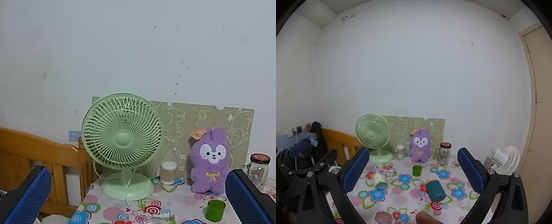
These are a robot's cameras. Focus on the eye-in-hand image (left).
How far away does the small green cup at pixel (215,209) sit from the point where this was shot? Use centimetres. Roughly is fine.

49 centimetres

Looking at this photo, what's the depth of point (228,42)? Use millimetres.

666 millimetres

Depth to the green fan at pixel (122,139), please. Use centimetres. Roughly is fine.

52 centimetres

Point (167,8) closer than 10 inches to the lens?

no

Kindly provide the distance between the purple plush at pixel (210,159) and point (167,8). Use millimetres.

534 millimetres

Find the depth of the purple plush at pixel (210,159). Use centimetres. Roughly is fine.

64 centimetres

